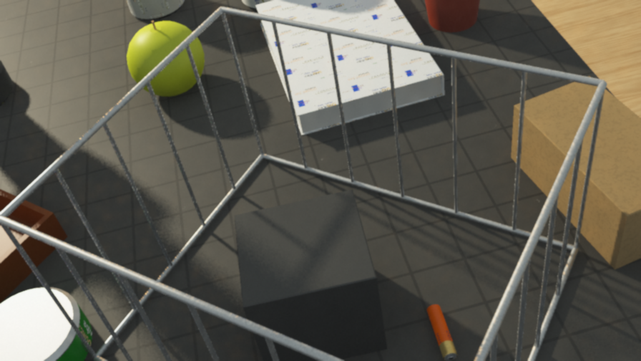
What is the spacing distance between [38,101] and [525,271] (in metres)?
0.647

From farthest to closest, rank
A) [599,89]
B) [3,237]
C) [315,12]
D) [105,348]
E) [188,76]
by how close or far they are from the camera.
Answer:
[315,12], [188,76], [3,237], [105,348], [599,89]

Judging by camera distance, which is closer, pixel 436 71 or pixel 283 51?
pixel 436 71

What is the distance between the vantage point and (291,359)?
52.7cm

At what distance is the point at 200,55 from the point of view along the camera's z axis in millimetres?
778

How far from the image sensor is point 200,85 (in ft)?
1.937

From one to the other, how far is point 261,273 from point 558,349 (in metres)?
0.223

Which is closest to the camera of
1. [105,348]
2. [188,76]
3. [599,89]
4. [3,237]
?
[599,89]

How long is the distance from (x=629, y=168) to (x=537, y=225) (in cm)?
20.5

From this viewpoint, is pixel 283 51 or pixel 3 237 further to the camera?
pixel 283 51

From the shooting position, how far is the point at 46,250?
0.655 m

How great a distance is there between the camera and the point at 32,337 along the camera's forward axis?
55.1 centimetres

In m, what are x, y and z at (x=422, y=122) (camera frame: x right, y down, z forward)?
(0.102, -0.057, 0.712)

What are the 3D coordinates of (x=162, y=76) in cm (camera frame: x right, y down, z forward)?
(-16.7, -11.0, 75.6)

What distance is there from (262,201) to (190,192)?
7.7cm

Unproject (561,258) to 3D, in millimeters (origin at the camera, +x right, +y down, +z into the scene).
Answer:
(173, 56, 513)

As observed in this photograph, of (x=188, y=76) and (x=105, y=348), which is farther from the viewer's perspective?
(x=188, y=76)

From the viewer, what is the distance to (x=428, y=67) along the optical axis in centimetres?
73.0

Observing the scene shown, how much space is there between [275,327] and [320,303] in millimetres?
38

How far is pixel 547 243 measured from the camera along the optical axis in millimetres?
435

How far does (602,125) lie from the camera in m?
0.582

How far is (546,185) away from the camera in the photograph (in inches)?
24.20

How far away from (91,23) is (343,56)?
38.1 centimetres
